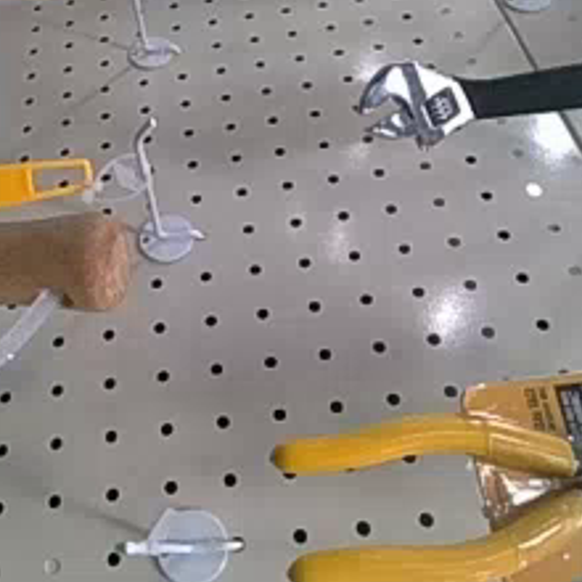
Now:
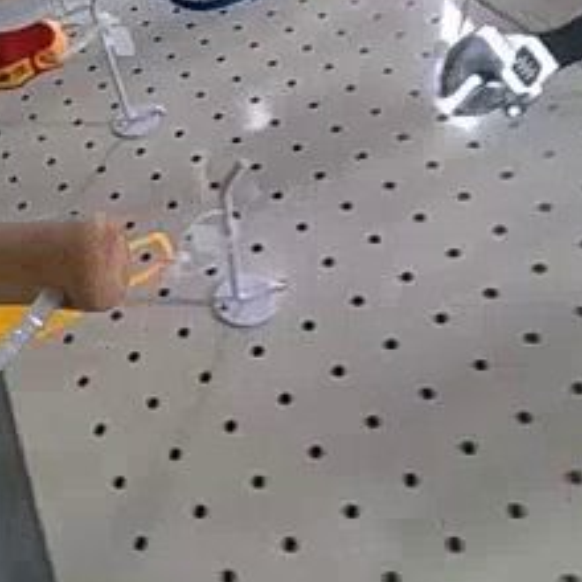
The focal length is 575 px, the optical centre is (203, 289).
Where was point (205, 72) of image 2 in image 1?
[230, 25]
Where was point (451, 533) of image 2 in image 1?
[232, 469]
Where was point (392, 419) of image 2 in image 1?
[233, 372]
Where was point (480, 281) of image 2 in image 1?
[362, 286]
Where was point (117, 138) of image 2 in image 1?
[129, 65]
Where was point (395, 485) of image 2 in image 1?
[209, 421]
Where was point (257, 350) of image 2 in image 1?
[157, 283]
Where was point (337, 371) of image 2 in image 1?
[210, 320]
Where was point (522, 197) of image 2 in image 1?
[440, 226]
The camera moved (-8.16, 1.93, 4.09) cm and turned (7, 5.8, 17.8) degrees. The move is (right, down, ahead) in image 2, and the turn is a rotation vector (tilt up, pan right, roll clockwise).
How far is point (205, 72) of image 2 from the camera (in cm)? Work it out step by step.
Match in image 1: (230, 25)
Lens distortion: small
With the camera's turn undone = (230, 25) rotated by (-7, -5.8, -17.8) degrees = (104, 116)
Shift in x = 104 - 205 = -101 px
Pixels from centre = 104 - 203 = -99 px
Depth = (focal length × move right - pixels from centre × move ahead) / shift = (575 × (-8.16) - (-99) × 4.09) / (-101) = (-4692 - (-404.91)) / (-101) = -4287.09 / (-101) = 42.4 cm
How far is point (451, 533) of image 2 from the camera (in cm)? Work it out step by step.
Match in image 1: (232, 469)
Lens distortion: small
With the camera's turn undone = (232, 469) rotated by (-7, -5.8, -17.8) degrees = (242, 538)
Shift in x = 242 - 451 = -209 px
Pixels from centre = 242 - 203 = 39 px
Depth = (focal length × move right - pixels from centre × move ahead) / shift = (575 × (-8.16) - 39 × 4.09) / (-209) = (-4692 - 159.51) / (-209) = -4851.51 / (-209) = 23.2 cm
